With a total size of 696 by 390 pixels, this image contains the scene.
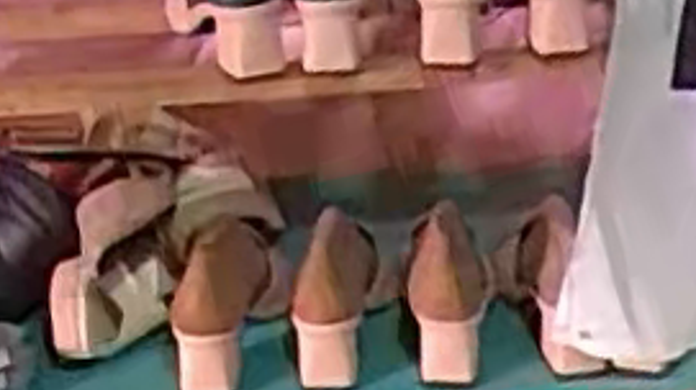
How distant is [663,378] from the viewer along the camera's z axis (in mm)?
1331

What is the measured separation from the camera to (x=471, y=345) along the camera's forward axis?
1.324 meters

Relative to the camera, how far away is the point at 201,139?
1.514 meters

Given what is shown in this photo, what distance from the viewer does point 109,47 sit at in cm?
149.0

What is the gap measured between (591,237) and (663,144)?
9.6cm

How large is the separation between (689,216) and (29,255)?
59.3cm

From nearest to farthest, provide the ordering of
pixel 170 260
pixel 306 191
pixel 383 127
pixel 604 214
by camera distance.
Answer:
1. pixel 604 214
2. pixel 170 260
3. pixel 383 127
4. pixel 306 191

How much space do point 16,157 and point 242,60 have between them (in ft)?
0.742

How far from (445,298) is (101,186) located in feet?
1.042

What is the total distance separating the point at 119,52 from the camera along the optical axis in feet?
4.922

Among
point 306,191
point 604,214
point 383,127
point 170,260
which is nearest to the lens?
point 604,214

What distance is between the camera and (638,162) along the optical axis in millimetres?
1227

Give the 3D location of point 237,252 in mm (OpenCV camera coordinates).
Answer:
(-100, 52, 1393)

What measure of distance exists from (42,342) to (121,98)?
0.224m

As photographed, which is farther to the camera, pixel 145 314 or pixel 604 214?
pixel 145 314

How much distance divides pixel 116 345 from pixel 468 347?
1.023ft

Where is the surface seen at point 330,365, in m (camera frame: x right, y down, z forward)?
(-0.015, 0.144, 1.305)

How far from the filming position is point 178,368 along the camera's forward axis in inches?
51.63

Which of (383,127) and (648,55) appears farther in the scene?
(383,127)

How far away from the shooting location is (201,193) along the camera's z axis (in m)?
1.390

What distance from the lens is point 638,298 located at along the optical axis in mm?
1279

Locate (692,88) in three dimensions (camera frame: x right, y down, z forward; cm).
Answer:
(27.9, -8.7, 127.2)
